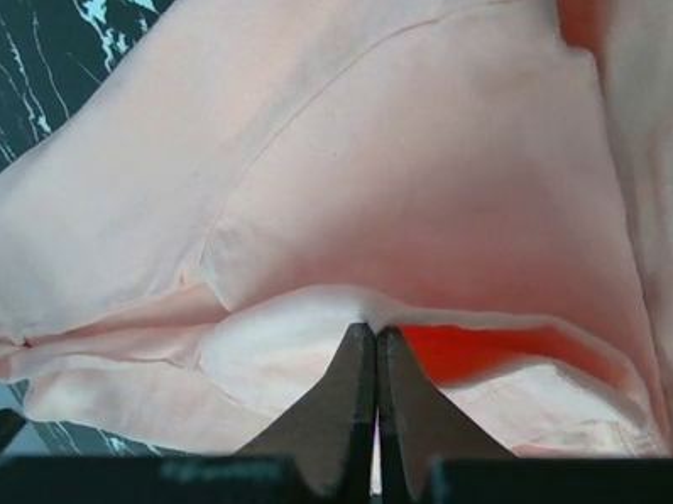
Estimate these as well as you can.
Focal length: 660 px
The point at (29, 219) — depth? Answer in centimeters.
43 cm or so.

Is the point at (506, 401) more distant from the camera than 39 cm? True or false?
False.

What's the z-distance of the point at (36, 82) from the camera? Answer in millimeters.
340 mm, roughly.

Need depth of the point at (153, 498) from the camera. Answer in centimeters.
The camera is 3 cm from the point at (153, 498).

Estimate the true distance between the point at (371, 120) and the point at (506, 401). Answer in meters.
0.09 m

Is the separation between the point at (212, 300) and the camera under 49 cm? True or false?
True.

